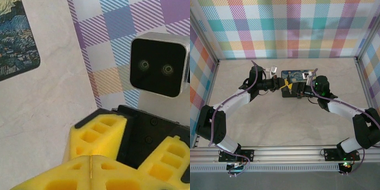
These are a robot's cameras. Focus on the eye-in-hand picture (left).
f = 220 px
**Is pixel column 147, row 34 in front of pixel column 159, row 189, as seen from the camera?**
No.

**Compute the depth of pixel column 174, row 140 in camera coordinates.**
~138 mm.

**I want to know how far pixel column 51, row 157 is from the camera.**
~442 mm.

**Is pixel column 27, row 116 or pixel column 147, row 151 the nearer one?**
Pixel column 147, row 151.

